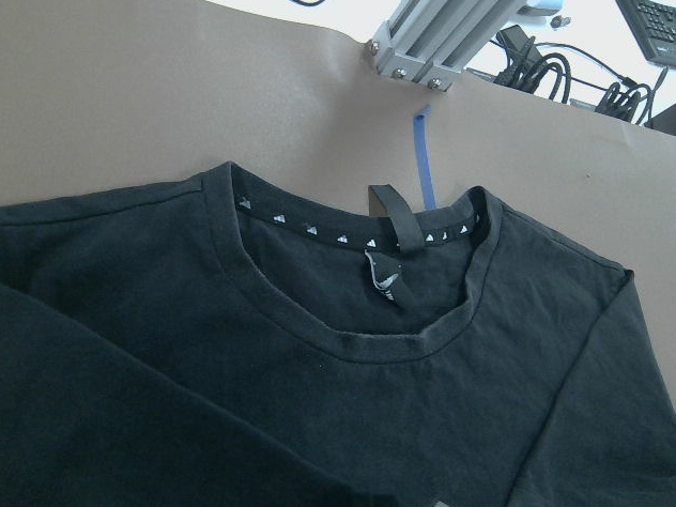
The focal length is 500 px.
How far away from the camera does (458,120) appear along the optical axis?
394 millimetres

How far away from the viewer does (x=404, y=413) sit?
0.902 ft

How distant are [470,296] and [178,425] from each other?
0.19 metres

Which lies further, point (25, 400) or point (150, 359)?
point (150, 359)

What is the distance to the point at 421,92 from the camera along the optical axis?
38.4 cm

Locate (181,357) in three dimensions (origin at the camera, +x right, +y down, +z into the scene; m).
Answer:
(-0.074, 0.049, 0.235)

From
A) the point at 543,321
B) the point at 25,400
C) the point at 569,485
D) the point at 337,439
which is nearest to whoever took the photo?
the point at 25,400

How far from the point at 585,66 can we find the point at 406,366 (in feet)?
2.13

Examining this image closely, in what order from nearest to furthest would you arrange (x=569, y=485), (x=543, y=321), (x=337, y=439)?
1. (x=337, y=439)
2. (x=569, y=485)
3. (x=543, y=321)

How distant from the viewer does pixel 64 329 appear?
0.22 meters

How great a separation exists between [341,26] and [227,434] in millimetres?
454

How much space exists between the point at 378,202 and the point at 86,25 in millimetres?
200

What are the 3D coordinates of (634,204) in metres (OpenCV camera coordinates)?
(0.278, -0.046, 0.466)

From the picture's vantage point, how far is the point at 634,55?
2.721ft

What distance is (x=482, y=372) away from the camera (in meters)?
0.31

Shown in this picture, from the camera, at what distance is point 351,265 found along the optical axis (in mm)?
298

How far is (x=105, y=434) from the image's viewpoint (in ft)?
0.69

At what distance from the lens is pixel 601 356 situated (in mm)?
358

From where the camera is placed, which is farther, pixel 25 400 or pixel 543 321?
pixel 543 321

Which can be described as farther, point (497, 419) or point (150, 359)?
point (497, 419)

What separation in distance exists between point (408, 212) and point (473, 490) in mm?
167

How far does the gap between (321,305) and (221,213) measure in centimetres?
7.4

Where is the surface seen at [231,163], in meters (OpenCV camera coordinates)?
(-0.059, -0.050, 0.278)
